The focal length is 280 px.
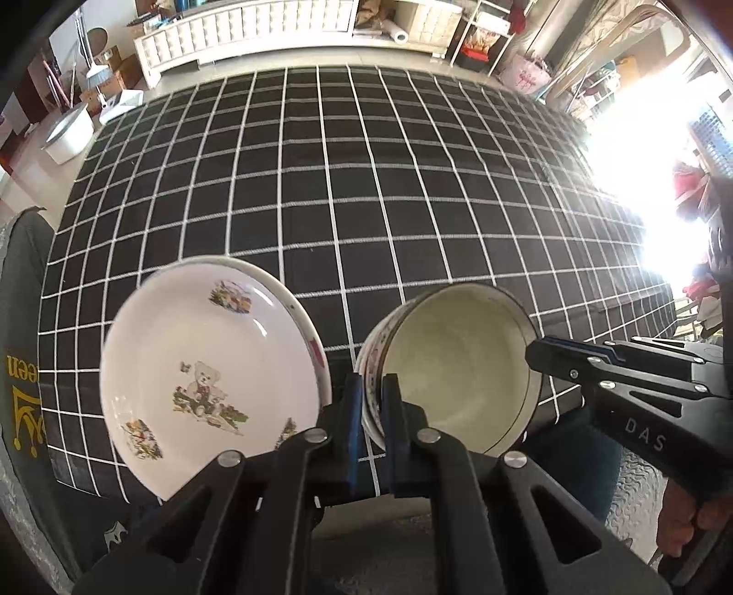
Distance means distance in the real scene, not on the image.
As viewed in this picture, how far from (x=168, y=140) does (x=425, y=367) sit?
39.0cm

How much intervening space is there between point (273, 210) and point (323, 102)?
0.616 feet

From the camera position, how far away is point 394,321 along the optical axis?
120 mm

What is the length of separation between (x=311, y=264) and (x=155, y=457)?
20.3cm

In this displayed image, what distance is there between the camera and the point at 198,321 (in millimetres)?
176

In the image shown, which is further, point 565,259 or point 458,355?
point 565,259

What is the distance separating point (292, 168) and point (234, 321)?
6.69 inches

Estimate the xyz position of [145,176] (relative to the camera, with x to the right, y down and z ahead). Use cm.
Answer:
(-26.5, -15.3, 22.3)

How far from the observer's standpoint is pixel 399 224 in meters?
0.26

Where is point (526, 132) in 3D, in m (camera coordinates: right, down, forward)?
(0.269, -0.302, 0.363)

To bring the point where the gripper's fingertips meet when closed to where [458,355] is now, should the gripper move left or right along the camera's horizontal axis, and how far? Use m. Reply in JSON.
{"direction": "right", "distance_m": 0.049}

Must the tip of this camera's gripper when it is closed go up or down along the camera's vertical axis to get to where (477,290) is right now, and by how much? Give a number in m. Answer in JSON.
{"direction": "up", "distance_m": 0.043}

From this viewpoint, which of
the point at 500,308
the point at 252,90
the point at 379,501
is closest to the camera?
the point at 500,308

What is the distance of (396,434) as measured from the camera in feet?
0.26

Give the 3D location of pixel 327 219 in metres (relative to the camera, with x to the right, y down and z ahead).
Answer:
(-0.039, -0.079, 0.244)

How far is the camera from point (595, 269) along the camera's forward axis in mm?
302

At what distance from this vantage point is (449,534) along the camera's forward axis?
40mm

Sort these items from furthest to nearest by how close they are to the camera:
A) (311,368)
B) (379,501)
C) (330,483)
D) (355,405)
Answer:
(379,501)
(311,368)
(355,405)
(330,483)

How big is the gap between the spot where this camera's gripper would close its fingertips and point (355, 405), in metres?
0.04

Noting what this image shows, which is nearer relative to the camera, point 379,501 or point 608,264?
point 379,501

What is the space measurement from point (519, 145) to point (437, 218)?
24.6 centimetres

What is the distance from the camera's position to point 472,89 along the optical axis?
14.73 inches

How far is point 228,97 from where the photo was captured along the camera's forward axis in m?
0.27

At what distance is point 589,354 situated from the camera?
112mm

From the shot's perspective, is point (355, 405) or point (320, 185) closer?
point (355, 405)

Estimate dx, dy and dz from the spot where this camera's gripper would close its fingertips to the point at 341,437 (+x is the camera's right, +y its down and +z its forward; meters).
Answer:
(-0.008, 0.004, -0.054)

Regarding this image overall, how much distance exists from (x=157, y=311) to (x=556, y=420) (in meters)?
0.37
